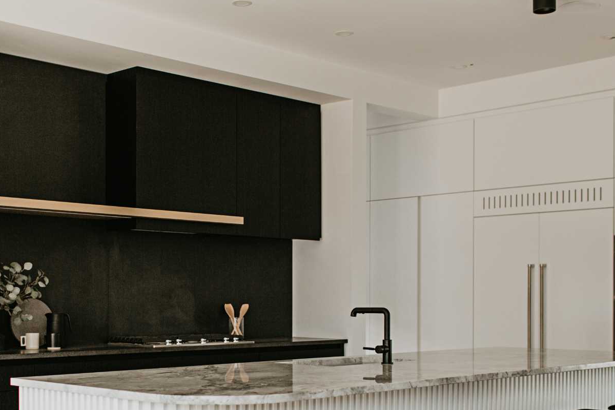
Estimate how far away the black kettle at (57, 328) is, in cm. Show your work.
Endpoints: (57, 312), (58, 349)
True size ≈ 21.1 cm
Apparent size = √((58 − 57)² + (349 − 312)²) = 37 px
Focal length ≈ 910 px
Depth = focal length × true size ÷ apparent size = 910 × 21.1 ÷ 37 = 518.9 cm
